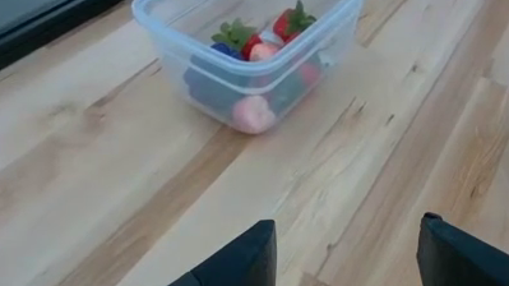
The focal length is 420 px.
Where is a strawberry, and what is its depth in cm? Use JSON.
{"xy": [295, 19], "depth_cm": 38.4}
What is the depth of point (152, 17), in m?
0.275
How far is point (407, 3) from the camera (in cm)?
46.6
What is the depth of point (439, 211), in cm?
29.5
